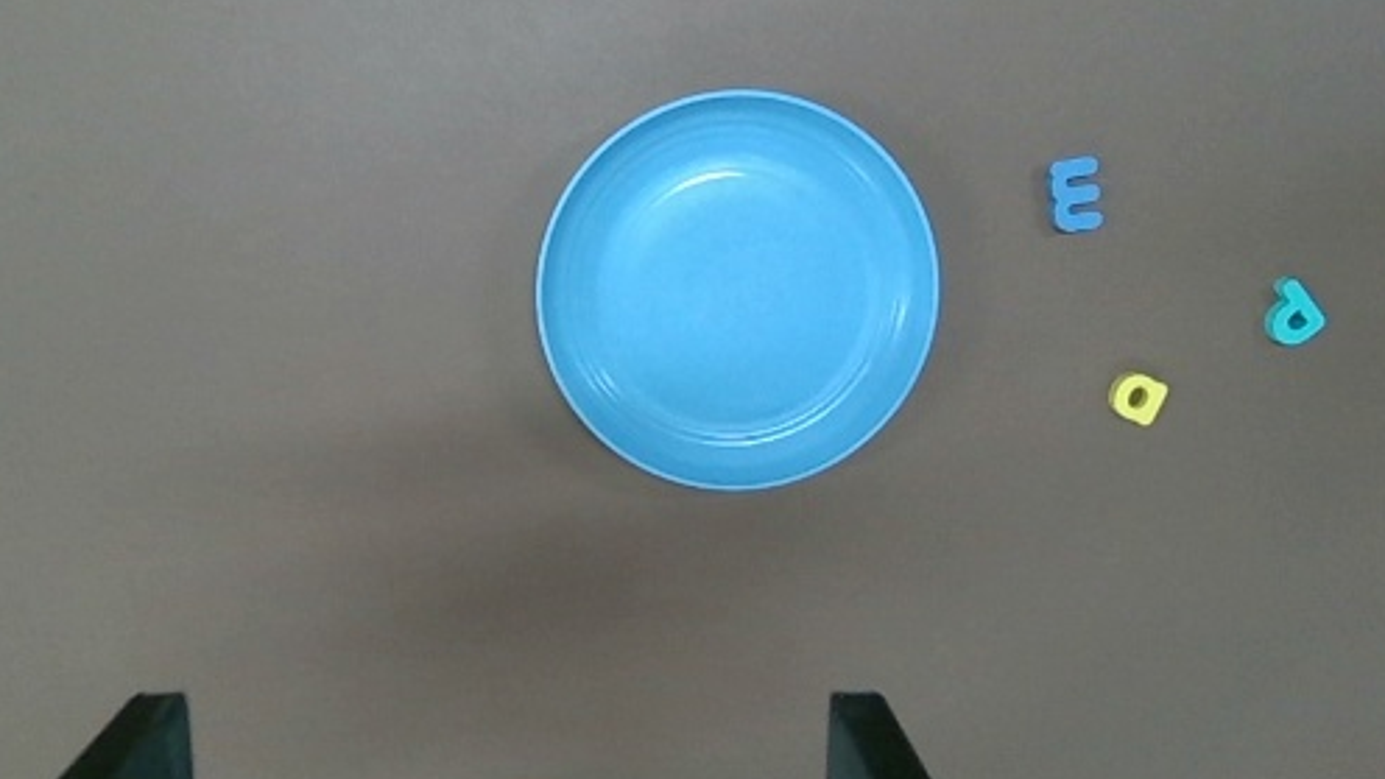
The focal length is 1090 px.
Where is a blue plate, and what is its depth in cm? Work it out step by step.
Location: (735, 280)
Edge pixels: (537, 288), (939, 288)
Size in pixels = 939 - 537 = 402 px
Real size ≈ 19.7 cm
Depth = focal length · real size / size in pixels = 1090 · 19.7 / 402 = 53.4 cm
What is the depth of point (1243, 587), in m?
0.58
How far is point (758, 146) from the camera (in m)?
0.54
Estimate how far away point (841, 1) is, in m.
0.54
